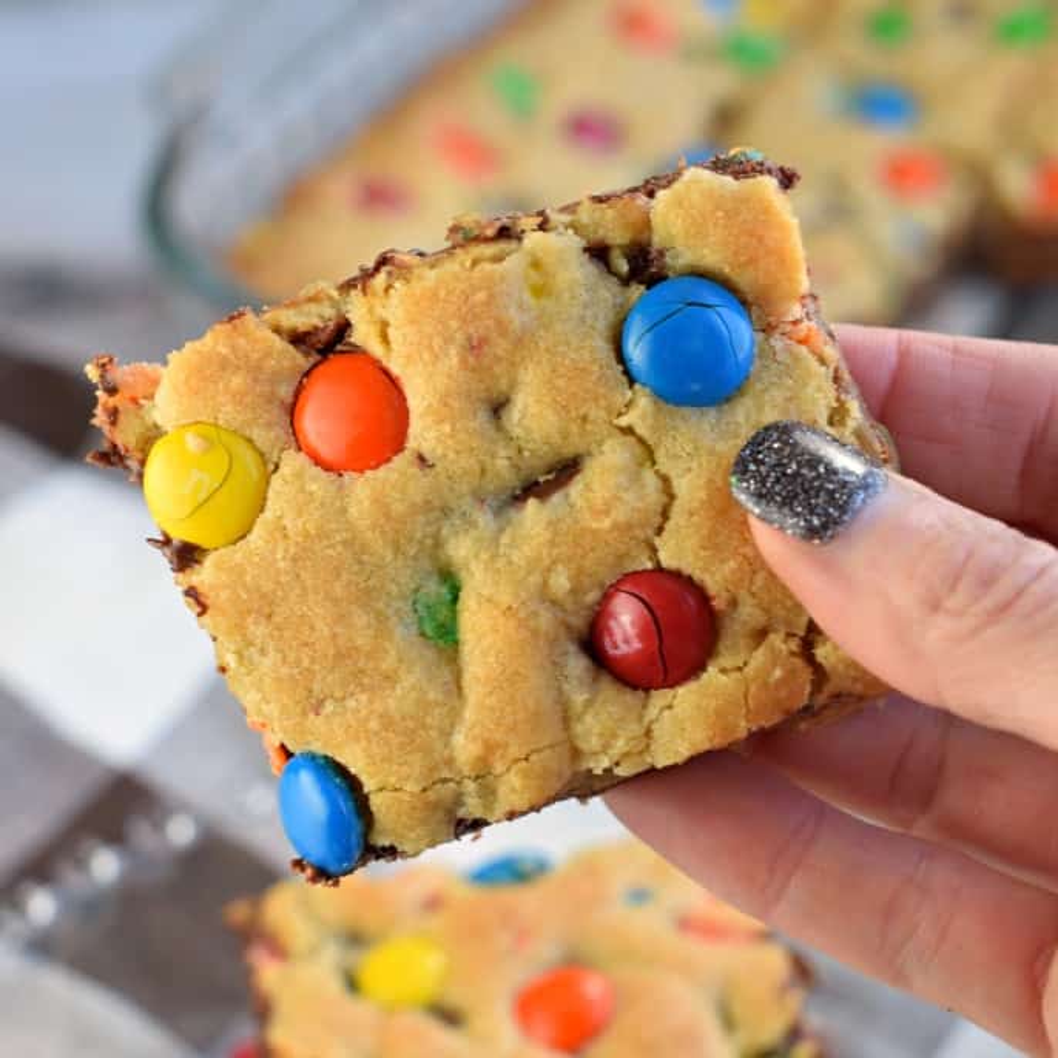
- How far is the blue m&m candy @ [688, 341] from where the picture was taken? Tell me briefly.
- Around 9.5 inches.
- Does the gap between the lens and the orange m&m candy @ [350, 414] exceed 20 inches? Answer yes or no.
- no
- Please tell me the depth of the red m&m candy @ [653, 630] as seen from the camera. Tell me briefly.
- Close to 9.6 inches.
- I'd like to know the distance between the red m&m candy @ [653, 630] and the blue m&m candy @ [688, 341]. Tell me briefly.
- Close to 1.2 inches.
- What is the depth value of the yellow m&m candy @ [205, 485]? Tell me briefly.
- 9.6 inches or so.
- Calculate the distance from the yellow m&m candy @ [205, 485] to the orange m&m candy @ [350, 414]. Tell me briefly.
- 0.6 inches or so.
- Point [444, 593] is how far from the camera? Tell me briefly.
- 9.8 inches, roughly.
